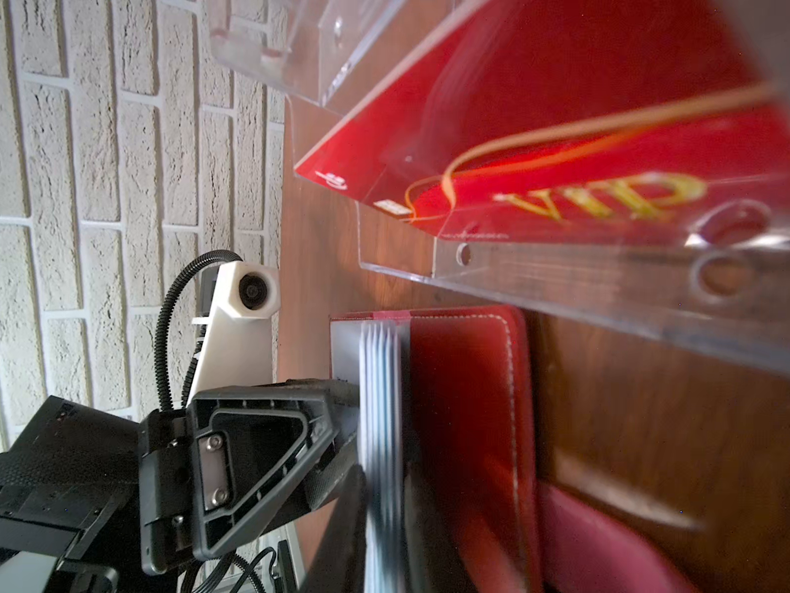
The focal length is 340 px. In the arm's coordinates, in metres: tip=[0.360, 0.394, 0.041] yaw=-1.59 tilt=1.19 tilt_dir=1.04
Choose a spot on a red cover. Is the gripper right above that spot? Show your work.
Red cover: at (464, 413)
Where the gripper would land: (443, 466)
Error right in the image: about 0.011 m
Error up in the image: about 0.018 m
Image right, in the arm's axes = (cos(yaw), sin(yaw)) = (cos(-1.59), sin(-1.59)) = (-0.019, -1.000)
Image up, in the arm's axes = (-sin(yaw), cos(yaw)) = (1.000, -0.019)
Move = error right * image right + error up * image up = 0.011 * (-0.019, -1.000) + 0.018 * (1.000, -0.019) = (0.018, -0.011) m
New position = tip + move = (0.360, 0.394) + (0.018, -0.011) = (0.378, 0.383) m
Length of the move = sqrt(0.018^2 + (-0.011)^2) = 0.021 m
Lined up (within 0.02 m)? 0.021 >= 0.02, so no
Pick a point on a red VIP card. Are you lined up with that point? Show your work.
Red VIP card: at (598, 171)
Where the gripper would land: (443, 466)
Error right in the image: about 0.057 m
Error up in the image: about 0.066 m
Image right, in the arm's axes = (cos(yaw), sin(yaw)) = (cos(-1.59), sin(-1.59)) = (-0.019, -1.000)
Image up, in the arm's axes = (-sin(yaw), cos(yaw)) = (1.000, -0.019)
Move = error right * image right + error up * image up = 0.057 * (-0.019, -1.000) + 0.066 * (1.000, -0.019) = (0.065, -0.058) m
New position = tip + move = (0.360, 0.394) + (0.065, -0.058) = (0.425, 0.336) m
Length of the move = sqrt(0.065^2 + (-0.058)^2) = 0.087 m
Lined up (within 0.02 m)? 0.087 >= 0.02, so no
